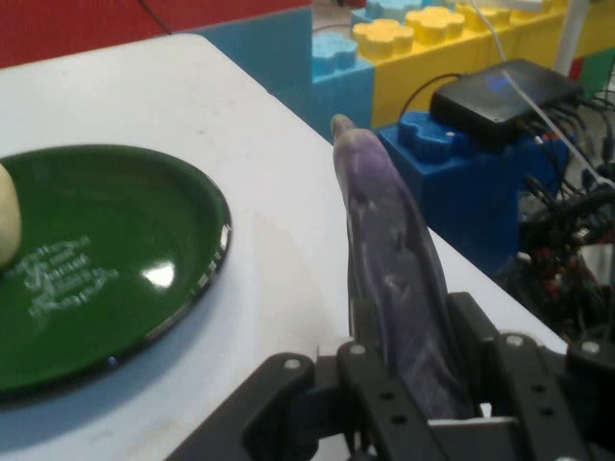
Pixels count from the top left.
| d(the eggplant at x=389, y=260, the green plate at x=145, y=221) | 0.258 metres. |
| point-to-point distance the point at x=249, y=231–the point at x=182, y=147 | 0.129 metres. |
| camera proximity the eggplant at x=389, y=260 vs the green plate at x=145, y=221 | The eggplant. |
